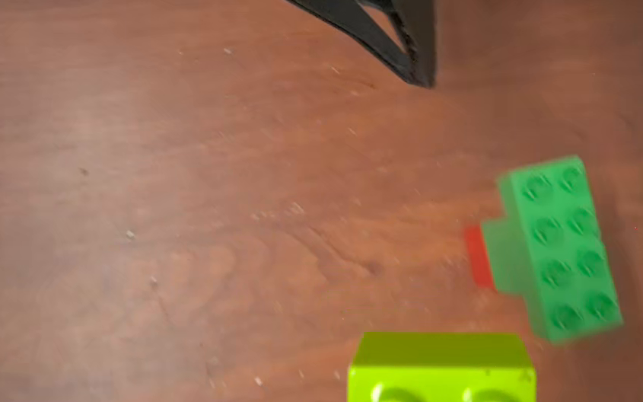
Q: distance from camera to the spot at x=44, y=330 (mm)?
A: 286 millimeters
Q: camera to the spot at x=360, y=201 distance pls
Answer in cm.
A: 28.6 centimeters
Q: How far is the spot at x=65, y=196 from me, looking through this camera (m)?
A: 0.291 meters
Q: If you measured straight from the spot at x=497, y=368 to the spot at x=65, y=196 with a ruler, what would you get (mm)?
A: 259 millimeters
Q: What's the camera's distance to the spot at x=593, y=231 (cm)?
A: 18.8 centimeters
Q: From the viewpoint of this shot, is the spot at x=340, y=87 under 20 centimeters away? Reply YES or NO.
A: NO
